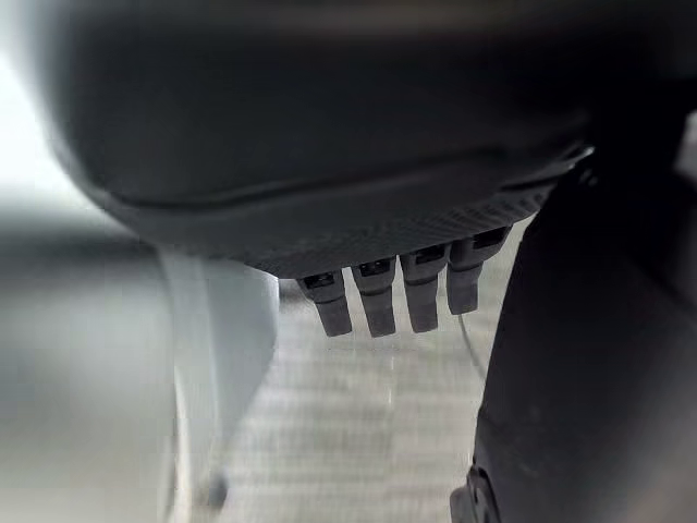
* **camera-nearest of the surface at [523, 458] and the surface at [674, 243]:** the surface at [674, 243]
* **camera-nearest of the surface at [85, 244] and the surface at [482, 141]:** the surface at [482, 141]
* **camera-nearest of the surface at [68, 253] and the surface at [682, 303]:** the surface at [682, 303]
